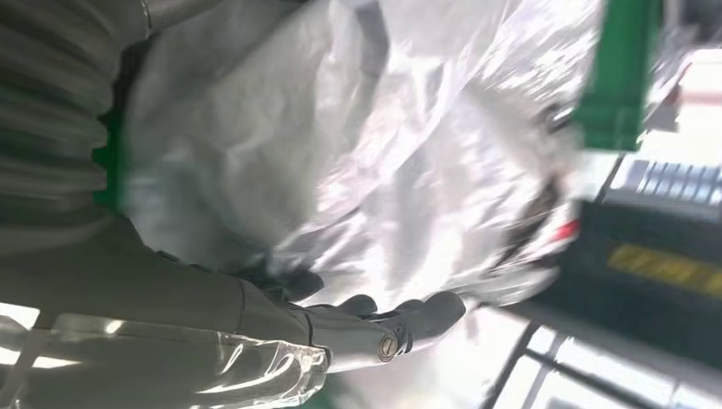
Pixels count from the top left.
What is the depth value of the point at (x=685, y=286)? Answer in centimetres. 32.5 cm
Would the point at (x=600, y=253) be more than 87 cm from the camera in this shot? Return a boolean. False
What's the depth to the point at (x=712, y=293)? Answer in centimetres. 31.3 cm
between the point at (x=568, y=255) and the point at (x=676, y=313) which is further from camera The point at (x=568, y=255)
What's the range from the camera to the point at (x=681, y=232)? Answer in centimetres. 35.9 cm
50 cm: is the point at (x=567, y=318) farther than that from the camera? Return a boolean. False
